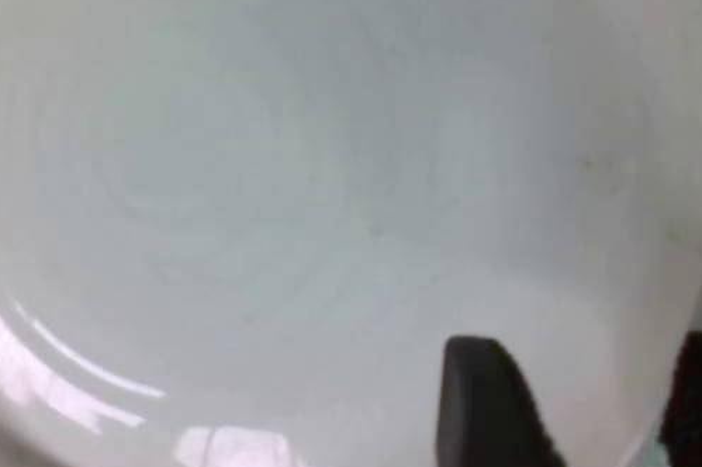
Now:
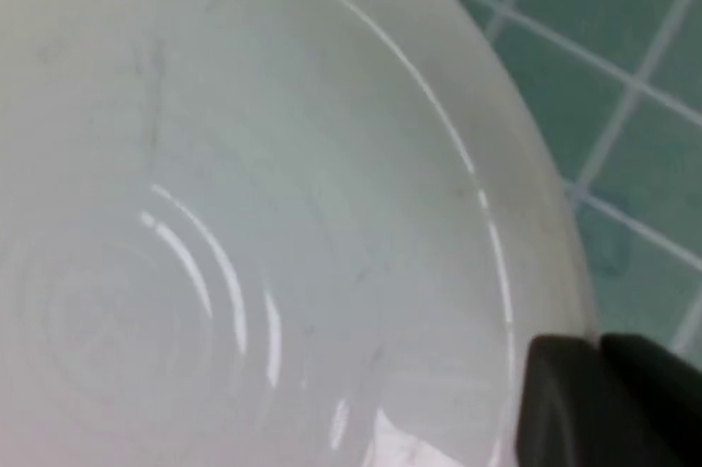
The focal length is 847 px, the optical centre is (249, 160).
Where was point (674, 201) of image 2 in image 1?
out of view
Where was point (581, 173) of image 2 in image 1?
out of view
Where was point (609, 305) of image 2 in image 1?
out of view
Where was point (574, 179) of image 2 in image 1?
out of view
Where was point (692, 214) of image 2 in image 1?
out of view
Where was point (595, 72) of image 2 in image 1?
out of view
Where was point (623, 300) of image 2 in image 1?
out of view
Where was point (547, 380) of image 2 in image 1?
on the gripper
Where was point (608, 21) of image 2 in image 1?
out of view
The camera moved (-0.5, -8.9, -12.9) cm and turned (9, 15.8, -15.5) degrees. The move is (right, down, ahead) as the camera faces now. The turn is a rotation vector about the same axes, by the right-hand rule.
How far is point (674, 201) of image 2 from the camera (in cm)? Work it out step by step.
Match in image 1: out of view, so can't triangulate
Estimated depth ≈ 29.2 cm
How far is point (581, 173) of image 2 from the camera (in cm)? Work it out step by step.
Match in image 1: out of view, so can't triangulate
Estimated depth ≈ 29.6 cm
